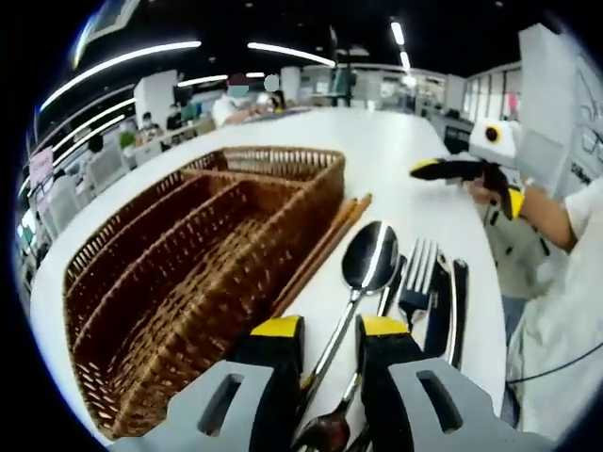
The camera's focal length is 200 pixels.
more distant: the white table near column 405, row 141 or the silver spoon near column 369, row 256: The white table
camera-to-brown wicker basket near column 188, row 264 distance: 15.0 cm
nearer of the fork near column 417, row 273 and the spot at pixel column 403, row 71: The fork near column 417, row 273
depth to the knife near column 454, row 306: 12.0 cm
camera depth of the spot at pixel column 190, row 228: 14.8 cm
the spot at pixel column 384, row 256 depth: 14.5 cm
